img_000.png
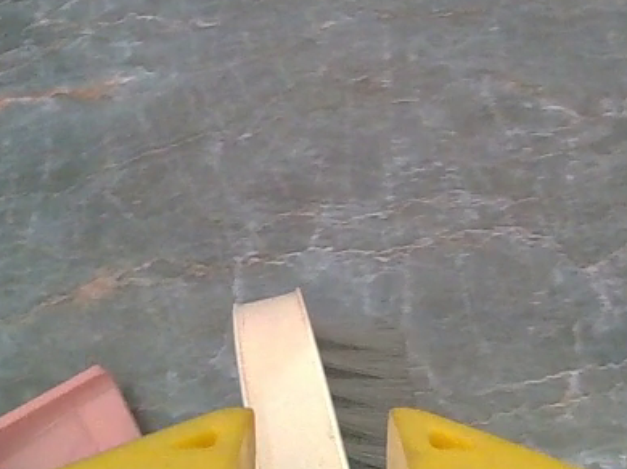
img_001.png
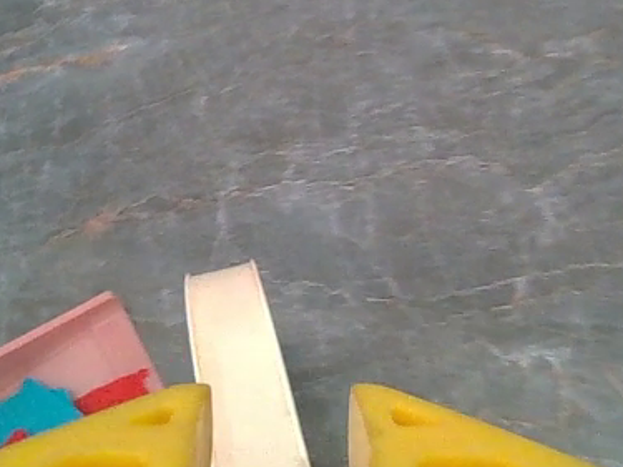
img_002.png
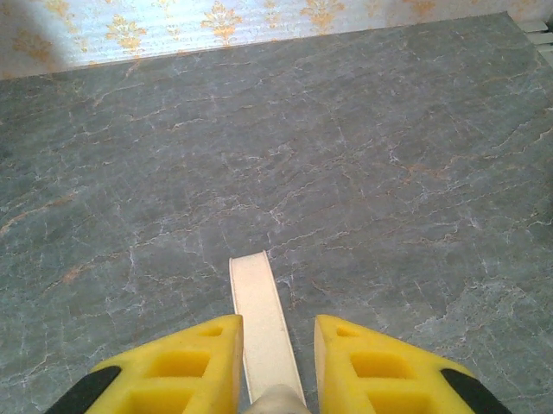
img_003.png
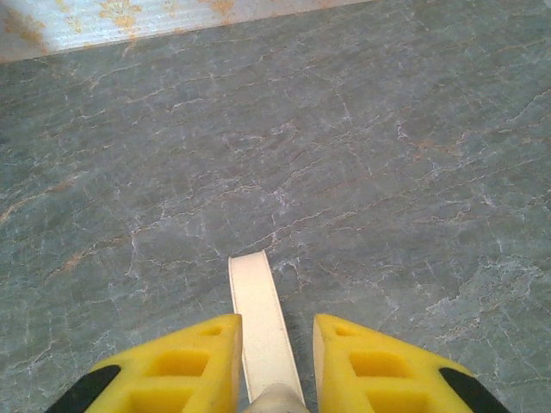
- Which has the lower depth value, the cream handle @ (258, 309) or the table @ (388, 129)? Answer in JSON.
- {"answer": "cream handle"}
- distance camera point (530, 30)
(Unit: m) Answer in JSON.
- {"answer_m": 0.397}
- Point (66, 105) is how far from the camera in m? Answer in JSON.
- {"answer_m": 0.437}
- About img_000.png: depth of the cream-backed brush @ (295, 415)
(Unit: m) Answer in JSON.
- {"answer_m": 0.168}
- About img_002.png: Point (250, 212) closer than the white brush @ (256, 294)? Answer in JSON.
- {"answer": false}
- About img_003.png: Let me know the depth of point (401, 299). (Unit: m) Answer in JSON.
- {"answer_m": 0.266}
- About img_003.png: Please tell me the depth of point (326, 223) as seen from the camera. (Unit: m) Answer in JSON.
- {"answer_m": 0.307}
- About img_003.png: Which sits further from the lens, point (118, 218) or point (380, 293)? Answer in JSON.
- {"answer": "point (118, 218)"}
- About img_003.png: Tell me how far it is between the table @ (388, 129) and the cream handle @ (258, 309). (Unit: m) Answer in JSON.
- {"answer_m": 0.258}
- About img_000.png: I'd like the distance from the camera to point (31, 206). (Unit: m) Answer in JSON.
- {"answer_m": 0.282}
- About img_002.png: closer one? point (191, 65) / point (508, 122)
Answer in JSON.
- {"answer": "point (508, 122)"}
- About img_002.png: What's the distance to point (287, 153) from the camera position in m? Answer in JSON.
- {"answer_m": 0.382}
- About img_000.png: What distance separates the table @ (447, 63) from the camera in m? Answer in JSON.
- {"answer_m": 0.293}
